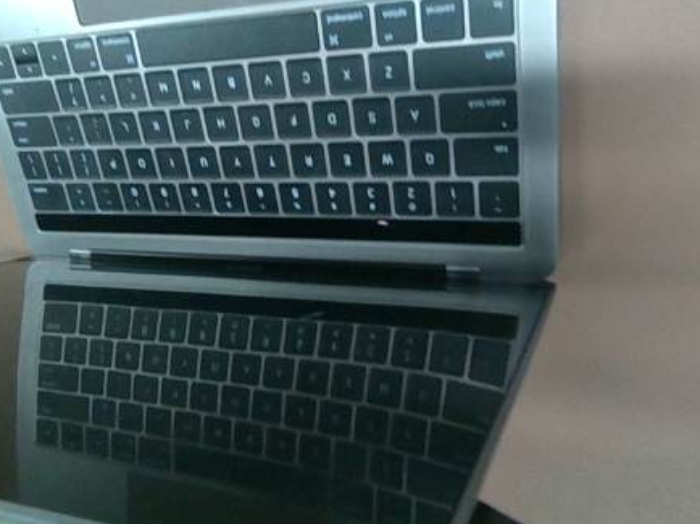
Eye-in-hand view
[request] Determine whether the spot at (284, 473) is positioned at a distance of less than 8cm from the camera.
[reply] No
[request] What depth would a depth sensor at the camera report for the spot at (381, 49), in cm?
[reply] 24.9
[request] The spot at (255, 352) is how far from the camera, in cm?
[reply] 23.7
[request] Where along the depth axis is the spot at (492, 97), counting from the camera, in cm?
[reply] 24.1
[request] Quick check: how far is the spot at (255, 352) from the spot at (284, 473), in cm?
[reply] 7.5
[request] I need the actual distance from the spot at (492, 97) to the spot at (641, 260), not the on-screen one. I need it in cm.
[reply] 9.2
[request] how far is the spot at (381, 49) from the spot at (199, 484) in real life
I need it in cm.
[reply] 17.4
[request] Is the spot at (433, 418) at less than 40cm from the camera?
[reply] Yes
